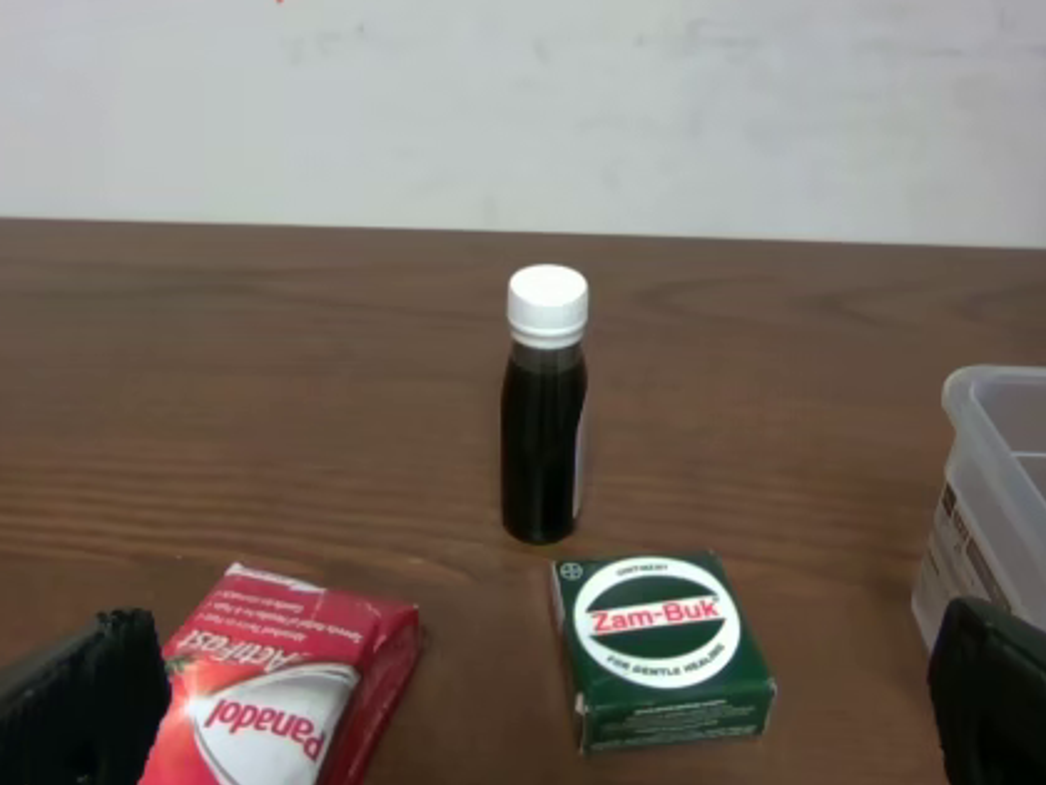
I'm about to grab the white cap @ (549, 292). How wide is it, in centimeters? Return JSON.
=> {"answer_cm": 2.8}
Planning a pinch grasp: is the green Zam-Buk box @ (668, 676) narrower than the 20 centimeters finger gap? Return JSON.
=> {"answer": true}
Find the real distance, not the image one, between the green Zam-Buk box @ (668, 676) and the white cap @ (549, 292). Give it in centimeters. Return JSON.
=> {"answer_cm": 13.5}
